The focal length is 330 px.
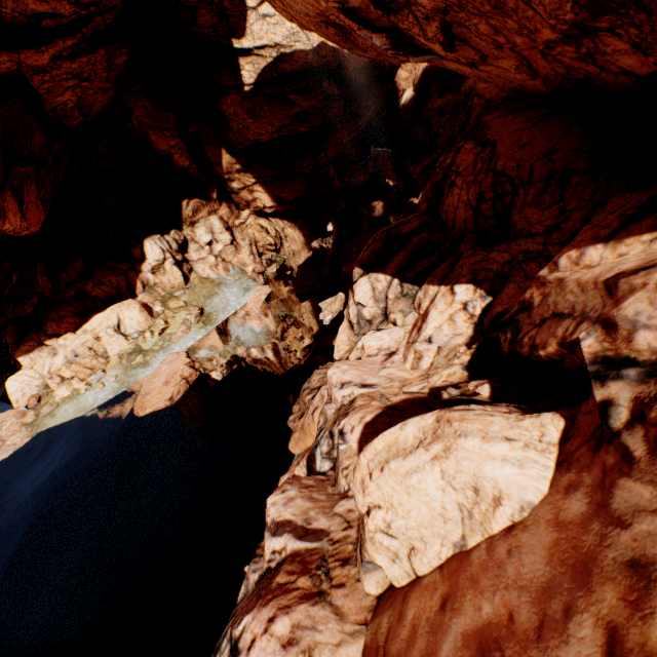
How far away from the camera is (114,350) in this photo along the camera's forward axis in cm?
2423

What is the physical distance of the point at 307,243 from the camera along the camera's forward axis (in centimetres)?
3341

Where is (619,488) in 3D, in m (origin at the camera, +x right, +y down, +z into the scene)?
(2.48, 1.36, 2.79)

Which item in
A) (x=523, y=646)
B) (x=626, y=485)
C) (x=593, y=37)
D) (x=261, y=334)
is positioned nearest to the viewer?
(x=523, y=646)

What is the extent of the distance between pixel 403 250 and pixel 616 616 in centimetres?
1108

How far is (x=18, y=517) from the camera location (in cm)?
1605

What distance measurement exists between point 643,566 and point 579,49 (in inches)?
385

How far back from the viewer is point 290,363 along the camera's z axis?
19.2 meters

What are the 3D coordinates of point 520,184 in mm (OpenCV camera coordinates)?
(5608, -4202, 9570)

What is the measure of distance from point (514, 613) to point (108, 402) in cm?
2497

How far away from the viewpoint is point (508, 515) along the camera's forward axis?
3.48 meters

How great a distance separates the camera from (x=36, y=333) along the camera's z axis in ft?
78.0

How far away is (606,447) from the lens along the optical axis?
3174 millimetres

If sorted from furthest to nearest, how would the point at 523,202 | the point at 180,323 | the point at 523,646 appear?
1. the point at 180,323
2. the point at 523,202
3. the point at 523,646

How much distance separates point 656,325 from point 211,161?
31.0 metres

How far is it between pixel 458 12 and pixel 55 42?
2023cm

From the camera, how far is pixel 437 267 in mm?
11047

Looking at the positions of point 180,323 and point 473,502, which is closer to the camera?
point 473,502

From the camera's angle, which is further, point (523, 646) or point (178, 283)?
point (178, 283)

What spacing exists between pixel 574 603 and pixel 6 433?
29979mm

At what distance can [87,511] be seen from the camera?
1512cm

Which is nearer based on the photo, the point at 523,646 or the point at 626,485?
the point at 523,646

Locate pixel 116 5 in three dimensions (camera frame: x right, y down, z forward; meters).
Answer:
(-11.88, -18.09, 18.41)
